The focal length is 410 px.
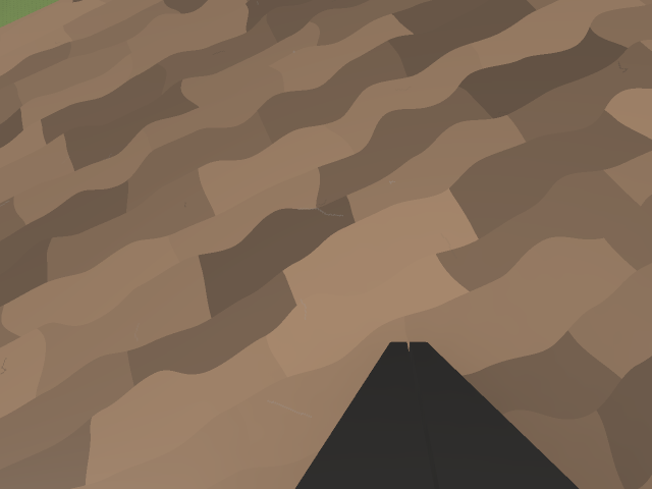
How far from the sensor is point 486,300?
9.2cm

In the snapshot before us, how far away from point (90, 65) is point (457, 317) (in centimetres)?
16.7

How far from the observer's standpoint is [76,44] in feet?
0.583

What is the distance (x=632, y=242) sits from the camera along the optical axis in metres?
0.088

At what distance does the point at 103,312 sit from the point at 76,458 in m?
0.035

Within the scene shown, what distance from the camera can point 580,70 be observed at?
111 millimetres

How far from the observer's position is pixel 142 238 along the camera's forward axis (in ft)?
0.409

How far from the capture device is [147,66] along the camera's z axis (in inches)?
6.30

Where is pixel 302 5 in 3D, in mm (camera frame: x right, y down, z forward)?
(-8, -88, 154)

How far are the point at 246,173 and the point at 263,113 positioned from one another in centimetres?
2.3

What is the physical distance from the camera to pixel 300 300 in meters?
0.104

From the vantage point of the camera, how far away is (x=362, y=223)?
4.26 inches

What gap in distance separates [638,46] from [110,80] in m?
0.175

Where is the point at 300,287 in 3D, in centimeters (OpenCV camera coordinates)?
(-0.6, 1.1, 10.5)

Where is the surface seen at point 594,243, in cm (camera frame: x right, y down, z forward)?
(6.2, 0.0, 9.0)

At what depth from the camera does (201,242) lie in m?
0.119
